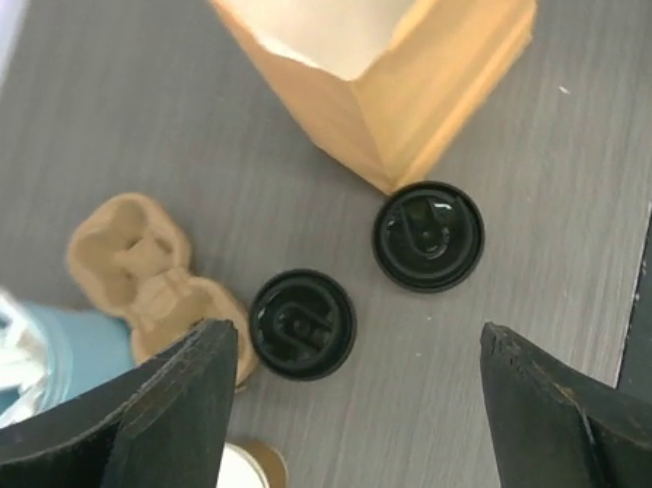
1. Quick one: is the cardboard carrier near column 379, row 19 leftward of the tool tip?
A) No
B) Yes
A
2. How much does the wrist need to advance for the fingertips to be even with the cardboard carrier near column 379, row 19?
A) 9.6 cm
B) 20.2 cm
B
